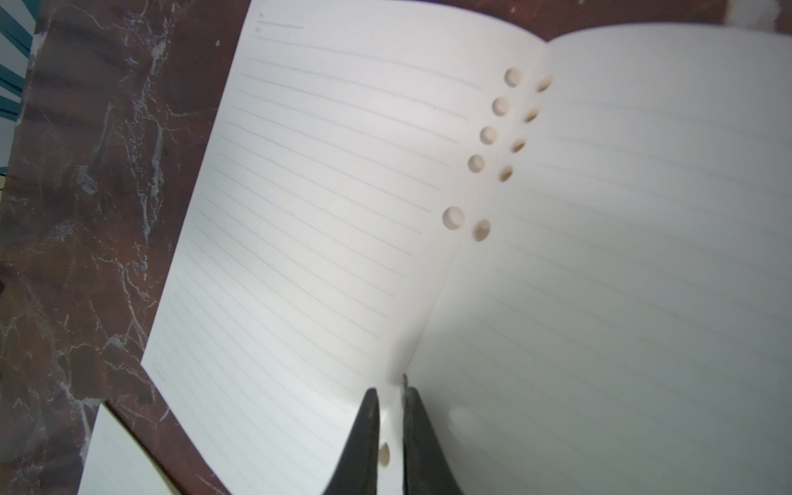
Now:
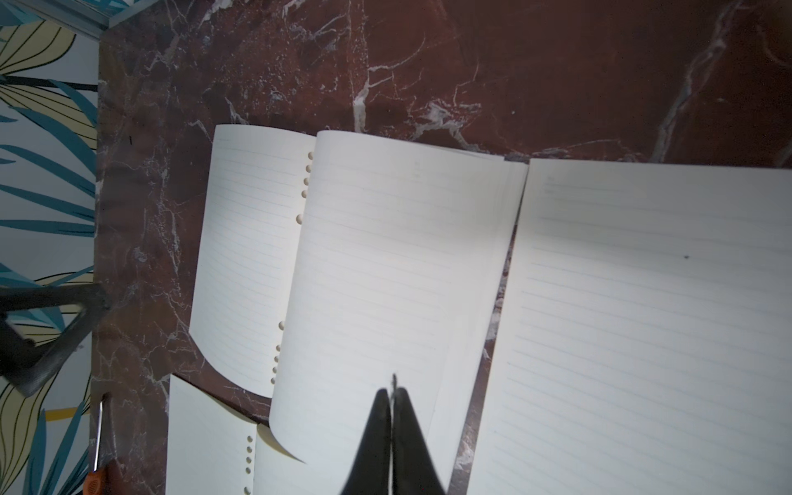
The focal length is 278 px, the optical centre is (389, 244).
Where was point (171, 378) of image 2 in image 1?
[100, 407]
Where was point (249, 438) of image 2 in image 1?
out of view
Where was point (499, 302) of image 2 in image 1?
out of view
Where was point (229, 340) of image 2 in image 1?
[225, 402]
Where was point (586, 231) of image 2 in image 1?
out of view
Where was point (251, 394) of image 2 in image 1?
out of view
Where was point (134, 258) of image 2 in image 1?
[75, 181]
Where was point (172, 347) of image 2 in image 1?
[112, 359]
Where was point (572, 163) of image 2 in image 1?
out of view
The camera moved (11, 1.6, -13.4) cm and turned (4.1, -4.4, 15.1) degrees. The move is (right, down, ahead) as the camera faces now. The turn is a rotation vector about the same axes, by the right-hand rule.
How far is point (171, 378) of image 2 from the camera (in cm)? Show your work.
In image 1: (100, 407)
Lens distortion: small, but non-square pixels can throw off triangulation
Depth ≈ 32.3 cm
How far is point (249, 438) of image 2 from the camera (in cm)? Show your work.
In image 1: out of view, so can't triangulate
Depth ≈ 26.0 cm
